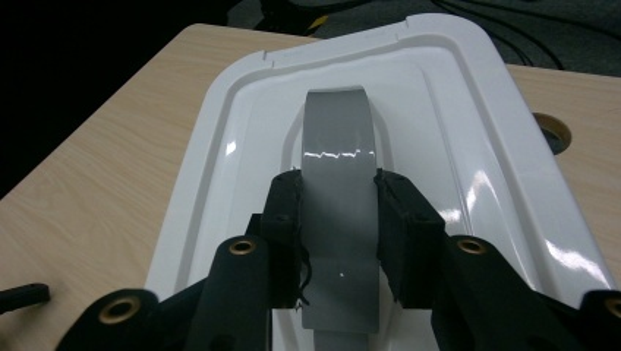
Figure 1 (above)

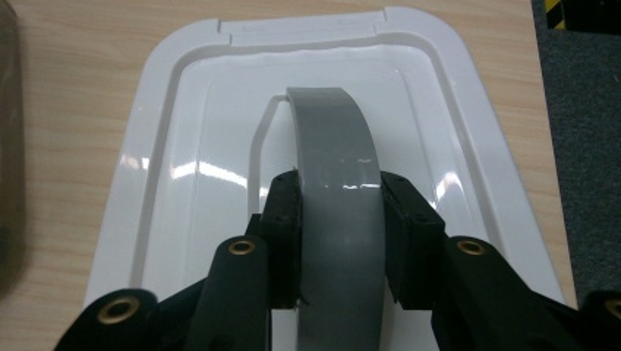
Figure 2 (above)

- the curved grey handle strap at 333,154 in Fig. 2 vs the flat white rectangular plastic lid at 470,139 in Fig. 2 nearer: the curved grey handle strap
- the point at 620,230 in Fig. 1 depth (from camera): 21.8 centimeters
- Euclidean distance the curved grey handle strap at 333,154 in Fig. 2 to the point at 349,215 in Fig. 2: 2.0 centimeters
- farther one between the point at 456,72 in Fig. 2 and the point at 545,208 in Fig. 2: the point at 456,72 in Fig. 2
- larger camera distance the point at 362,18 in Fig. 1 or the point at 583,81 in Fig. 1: the point at 362,18 in Fig. 1
